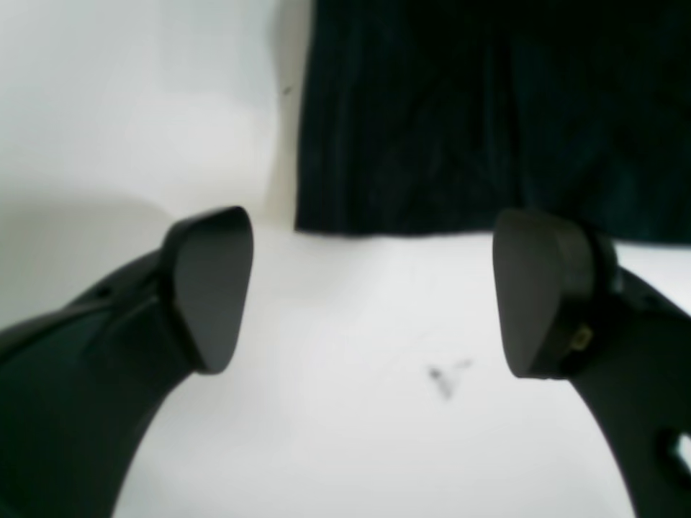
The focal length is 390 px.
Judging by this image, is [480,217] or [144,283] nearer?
[144,283]

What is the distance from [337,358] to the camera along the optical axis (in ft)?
0.48

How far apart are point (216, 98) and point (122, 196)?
4.9cm

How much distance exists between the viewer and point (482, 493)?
14.6 centimetres

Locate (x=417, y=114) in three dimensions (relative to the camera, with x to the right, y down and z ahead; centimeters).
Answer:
(2.8, -5.5, 14.9)

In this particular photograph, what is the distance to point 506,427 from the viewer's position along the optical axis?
147 millimetres

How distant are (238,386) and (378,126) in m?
0.11

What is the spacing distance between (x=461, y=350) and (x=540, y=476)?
5.9 cm

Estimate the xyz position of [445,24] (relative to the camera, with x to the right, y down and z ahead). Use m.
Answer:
(0.039, -0.092, 0.152)

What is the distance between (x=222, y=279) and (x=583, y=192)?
0.461ft

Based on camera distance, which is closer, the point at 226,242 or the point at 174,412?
the point at 226,242

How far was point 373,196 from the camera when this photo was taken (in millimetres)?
147

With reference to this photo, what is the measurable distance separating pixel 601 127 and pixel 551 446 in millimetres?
131

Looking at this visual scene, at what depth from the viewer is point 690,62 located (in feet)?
0.50

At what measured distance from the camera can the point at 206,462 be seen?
0.14m

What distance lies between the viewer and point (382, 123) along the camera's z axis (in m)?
0.15

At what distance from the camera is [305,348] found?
0.15m

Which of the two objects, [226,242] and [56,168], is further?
[56,168]

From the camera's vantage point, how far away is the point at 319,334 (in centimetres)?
14.7

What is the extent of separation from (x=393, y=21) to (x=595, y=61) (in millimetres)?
85

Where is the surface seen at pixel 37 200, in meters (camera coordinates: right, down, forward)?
(-0.108, -0.021, 0.147)
